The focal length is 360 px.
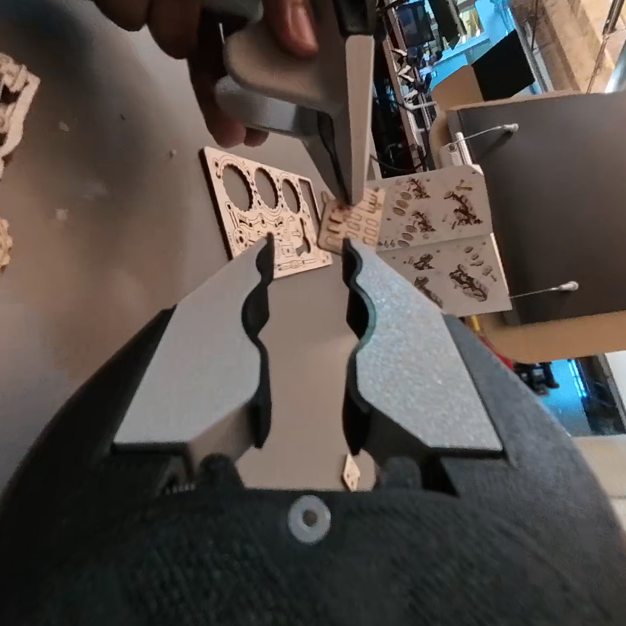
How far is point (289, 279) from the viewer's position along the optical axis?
28.4cm

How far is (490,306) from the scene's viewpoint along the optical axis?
391mm

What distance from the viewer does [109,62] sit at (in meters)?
0.16

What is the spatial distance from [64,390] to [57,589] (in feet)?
0.31

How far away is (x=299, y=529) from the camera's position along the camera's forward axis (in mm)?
55

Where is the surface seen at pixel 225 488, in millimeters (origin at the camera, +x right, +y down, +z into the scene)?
(-13, 27, 60)

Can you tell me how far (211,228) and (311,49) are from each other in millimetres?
113

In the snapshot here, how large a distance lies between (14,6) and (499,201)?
1.484 feet

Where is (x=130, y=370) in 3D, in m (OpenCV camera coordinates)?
(-0.039, 0.011, 0.079)

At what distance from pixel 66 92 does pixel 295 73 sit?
0.10 meters

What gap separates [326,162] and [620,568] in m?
0.16

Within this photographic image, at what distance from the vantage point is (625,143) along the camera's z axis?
44.4cm

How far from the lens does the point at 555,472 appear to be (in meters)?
0.06

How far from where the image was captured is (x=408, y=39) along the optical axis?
257.0 centimetres

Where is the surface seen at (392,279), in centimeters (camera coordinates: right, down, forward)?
(2.4, -1.1, 10.7)

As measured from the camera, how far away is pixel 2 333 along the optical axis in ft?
0.37

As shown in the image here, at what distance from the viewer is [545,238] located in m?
0.41
